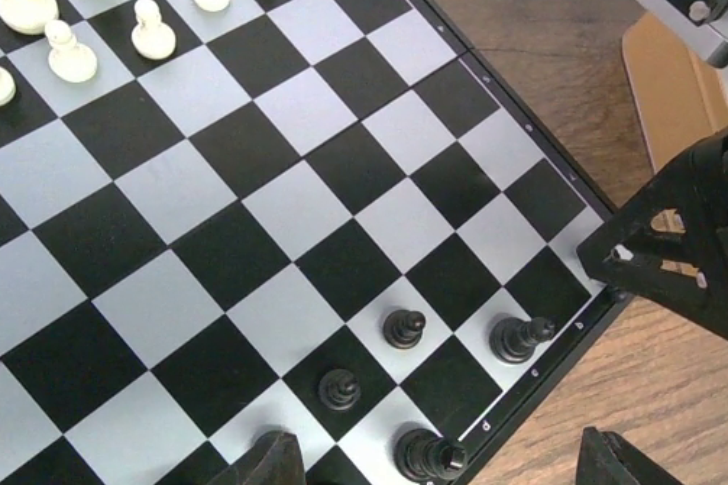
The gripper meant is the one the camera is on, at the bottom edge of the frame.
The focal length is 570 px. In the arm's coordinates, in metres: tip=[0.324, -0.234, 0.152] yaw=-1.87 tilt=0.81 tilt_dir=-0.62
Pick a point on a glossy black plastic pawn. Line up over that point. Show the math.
Glossy black plastic pawn: at (405, 325)
Spot straight below the gripper: (337, 460)
Offset right in the image ≈ 0.020 m
Offset up in the image ≈ 0.048 m
Image right, in the arm's axes = (cos(yaw), sin(yaw)) = (cos(-1.87), sin(-1.87)) = (-0.295, -0.956)
Image up, in the arm's axes = (-sin(yaw), cos(yaw)) = (0.956, -0.295)
Move = offset right × image right + offset up × image up = 0.020 × (-0.295, -0.956) + 0.048 × (0.956, -0.295) = (0.040, -0.033) m
Goal = tip + move = (0.324, -0.234) + (0.040, -0.033) = (0.364, -0.267) m
Distance to move = √(0.040² + (-0.033)²) = 0.052 m
Lined up already (within 0.02 m)? 0.052 ≥ 0.02, so no
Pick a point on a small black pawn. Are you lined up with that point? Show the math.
Small black pawn: at (514, 336)
Spot straight below the gripper: (337, 460)
Offset right in the image ≈ 0.065 m
Offset up in the image ≈ 0.046 m
Image right, in the arm's axes = (cos(yaw), sin(yaw)) = (cos(-1.87), sin(-1.87)) = (-0.295, -0.956)
Image up, in the arm's axes = (-sin(yaw), cos(yaw)) = (0.956, -0.295)
Move = offset right × image right + offset up × image up = 0.065 × (-0.295, -0.956) + 0.046 × (0.956, -0.295) = (0.025, -0.076) m
Goal = tip + move = (0.324, -0.234) + (0.025, -0.076) = (0.349, -0.310) m
Distance to move = √(0.025² + (-0.076)²) = 0.080 m
Lined up (within 0.02 m)? 0.080 ≥ 0.02, so no
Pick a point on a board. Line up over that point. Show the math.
Board: at (203, 223)
Spot straight below the gripper: (337, 460)
Offset right in the image ≈ -0.056 m
Offset up in the image ≈ 0.086 m
Image right, in the arm's axes = (cos(yaw), sin(yaw)) = (cos(-1.87), sin(-1.87)) = (-0.295, -0.956)
Image up, in the arm's axes = (-sin(yaw), cos(yaw)) = (0.956, -0.295)
Move = offset right × image right + offset up × image up = -0.056 × (-0.295, -0.956) + 0.086 × (0.956, -0.295) = (0.099, 0.028) m
Goal = tip + move = (0.324, -0.234) + (0.099, 0.028) = (0.423, -0.206) m
Distance to move = √(0.099² + 0.028²) = 0.103 m
Lined up already (within 0.02 m)? 0.103 ≥ 0.02, so no
